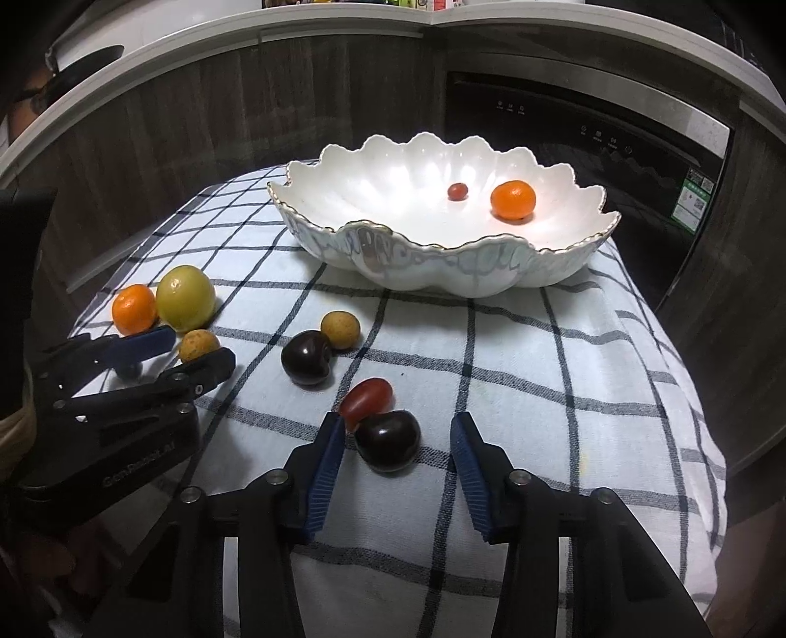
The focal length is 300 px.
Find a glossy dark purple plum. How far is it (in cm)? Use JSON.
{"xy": [387, 440], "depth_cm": 11.6}
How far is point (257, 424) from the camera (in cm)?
14.0
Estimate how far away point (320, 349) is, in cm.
15.0
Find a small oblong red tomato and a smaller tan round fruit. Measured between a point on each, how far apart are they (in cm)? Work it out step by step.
Small oblong red tomato: at (367, 396), depth: about 13.7 cm
Smaller tan round fruit: at (341, 330), depth: about 16.4 cm
Difference in the image plane: about 3.6 cm
Depth difference = 16.4 - 13.7 = 2.7 cm
Total distance = sqrt(difference in the image plane^2 + depth difference^2) = sqrt(3.6^2 + 2.7^2) = 4.5 cm
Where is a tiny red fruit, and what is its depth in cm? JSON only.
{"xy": [458, 190], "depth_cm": 29.8}
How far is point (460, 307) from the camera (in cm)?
19.7
